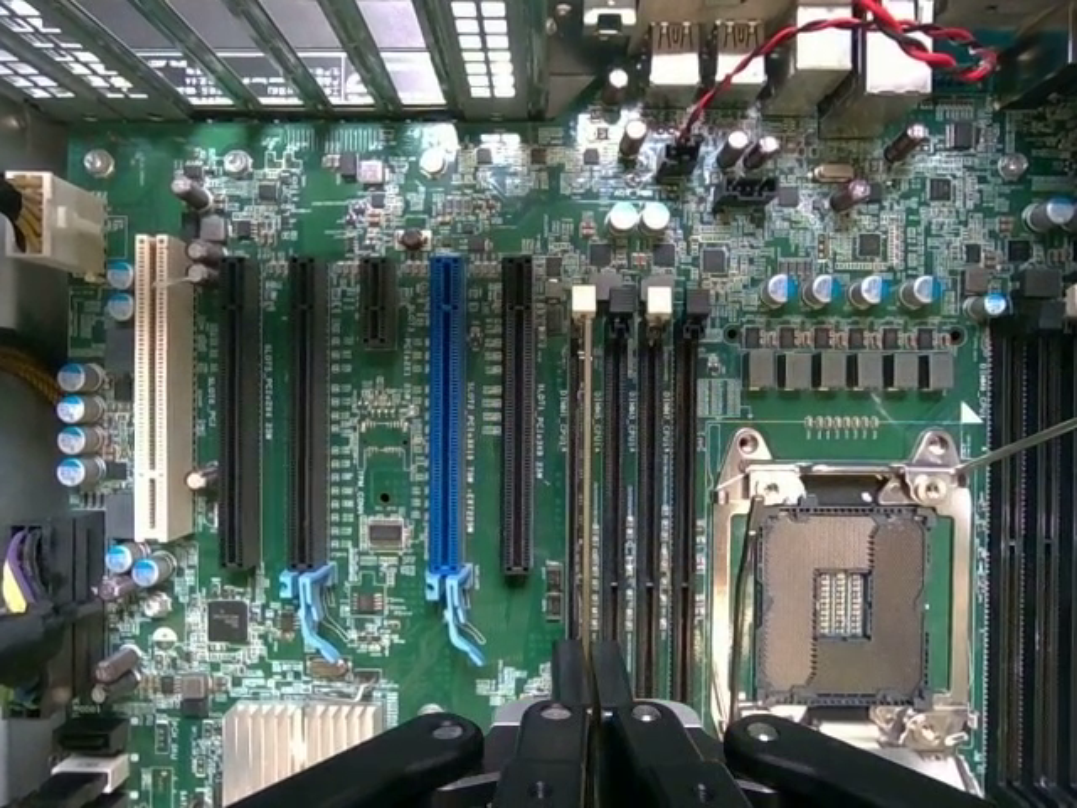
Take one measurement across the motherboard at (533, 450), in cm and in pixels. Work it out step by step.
Actual size ≈ 27.3 cm
Edge pixels: (61, 468), (987, 434)
Size in pixels = sqrt((987 - 61)^2 + (468 - 434)^2) = 927 px
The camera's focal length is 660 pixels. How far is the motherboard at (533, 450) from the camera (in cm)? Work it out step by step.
Distance from the camera = focal length * actual size / size in pixels = 660 * 27.3 / 927 = 19.4 cm
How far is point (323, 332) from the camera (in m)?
0.20
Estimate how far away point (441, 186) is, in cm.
19.8
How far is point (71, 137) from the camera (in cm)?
19.7
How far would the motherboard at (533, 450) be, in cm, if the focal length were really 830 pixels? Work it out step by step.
Distance from the camera = focal length * actual size / size in pixels = 830 * 27.3 / 927 = 24.4 cm
